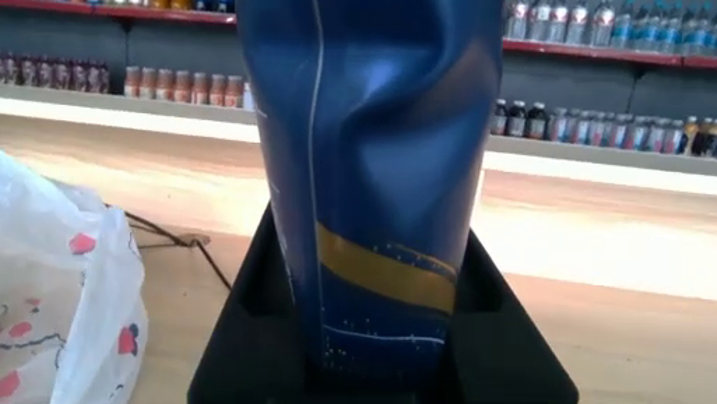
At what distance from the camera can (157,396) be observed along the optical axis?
33.8 cm

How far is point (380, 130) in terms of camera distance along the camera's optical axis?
5.2 centimetres

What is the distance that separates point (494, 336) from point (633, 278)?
61.9 cm

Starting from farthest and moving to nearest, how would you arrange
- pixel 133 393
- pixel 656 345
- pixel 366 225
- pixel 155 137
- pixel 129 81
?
pixel 129 81 → pixel 155 137 → pixel 656 345 → pixel 133 393 → pixel 366 225

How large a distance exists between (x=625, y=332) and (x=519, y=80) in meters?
1.54

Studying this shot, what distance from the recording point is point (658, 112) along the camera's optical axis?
187.4cm

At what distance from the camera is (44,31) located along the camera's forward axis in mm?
1628

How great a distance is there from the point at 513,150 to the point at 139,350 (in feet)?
1.33

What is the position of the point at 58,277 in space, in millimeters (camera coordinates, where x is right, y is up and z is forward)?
(-266, -67, 389)

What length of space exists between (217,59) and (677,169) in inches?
62.63

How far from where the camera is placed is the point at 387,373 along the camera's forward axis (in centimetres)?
7.2

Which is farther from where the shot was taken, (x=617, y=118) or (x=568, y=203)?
(x=617, y=118)

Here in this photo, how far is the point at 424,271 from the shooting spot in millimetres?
64

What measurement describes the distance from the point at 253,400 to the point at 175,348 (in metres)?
0.37

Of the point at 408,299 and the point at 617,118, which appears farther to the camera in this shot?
the point at 617,118

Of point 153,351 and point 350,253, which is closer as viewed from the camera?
point 350,253

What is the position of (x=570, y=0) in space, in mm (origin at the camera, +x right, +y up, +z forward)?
(763, 727, 1703)

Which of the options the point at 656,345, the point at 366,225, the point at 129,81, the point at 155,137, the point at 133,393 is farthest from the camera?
the point at 129,81

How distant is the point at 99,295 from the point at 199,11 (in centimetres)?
149.2

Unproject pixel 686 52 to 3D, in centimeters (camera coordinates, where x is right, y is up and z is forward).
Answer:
(114.5, 52.5, 168.6)

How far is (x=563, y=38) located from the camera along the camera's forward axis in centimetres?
166.7

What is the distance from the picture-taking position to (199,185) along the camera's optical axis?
621mm

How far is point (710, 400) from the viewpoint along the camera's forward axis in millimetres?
425
